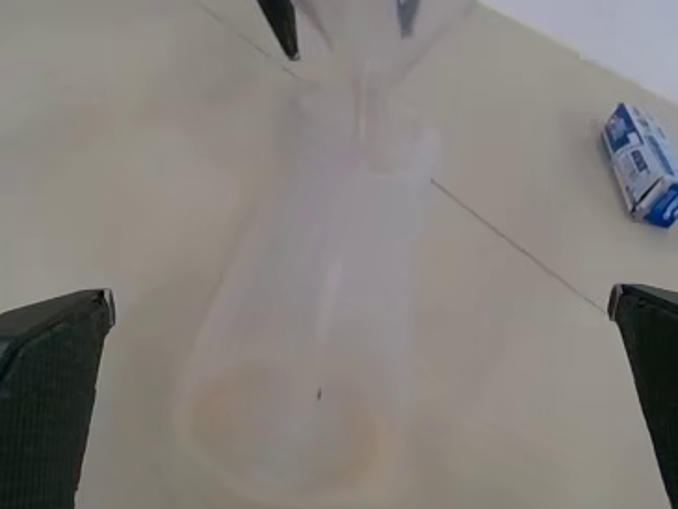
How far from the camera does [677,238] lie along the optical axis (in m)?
0.496

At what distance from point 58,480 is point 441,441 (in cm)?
22.7

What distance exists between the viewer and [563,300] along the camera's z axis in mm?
396

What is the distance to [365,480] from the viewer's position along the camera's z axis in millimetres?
266

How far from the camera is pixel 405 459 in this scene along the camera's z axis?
0.279 meters

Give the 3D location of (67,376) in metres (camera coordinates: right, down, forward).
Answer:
(-0.032, 0.014, 0.085)

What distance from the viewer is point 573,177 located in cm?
53.8

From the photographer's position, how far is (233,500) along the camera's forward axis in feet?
0.808

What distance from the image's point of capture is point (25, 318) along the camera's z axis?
82 mm

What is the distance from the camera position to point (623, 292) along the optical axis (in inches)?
4.08

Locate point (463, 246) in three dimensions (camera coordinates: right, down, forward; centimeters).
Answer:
(7.1, -0.5, 41.8)

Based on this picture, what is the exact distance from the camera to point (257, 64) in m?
0.586

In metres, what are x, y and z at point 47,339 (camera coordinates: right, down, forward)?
(-0.032, 0.009, 0.079)
